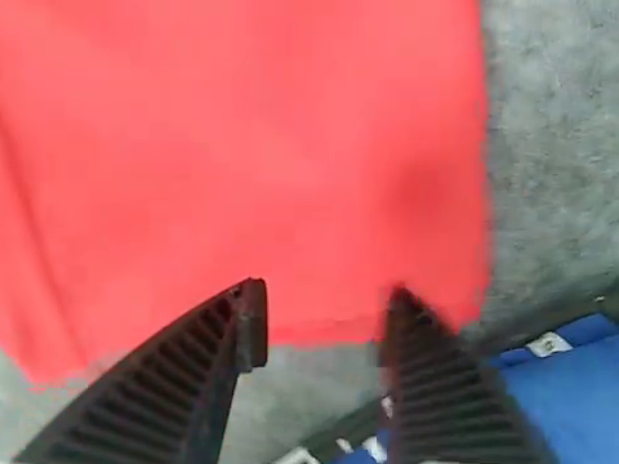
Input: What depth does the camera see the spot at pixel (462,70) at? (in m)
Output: 0.186 metres
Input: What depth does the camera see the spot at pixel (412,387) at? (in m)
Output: 0.097 metres
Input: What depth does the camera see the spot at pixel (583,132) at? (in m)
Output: 0.197 metres
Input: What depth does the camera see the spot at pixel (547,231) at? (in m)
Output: 0.210 metres
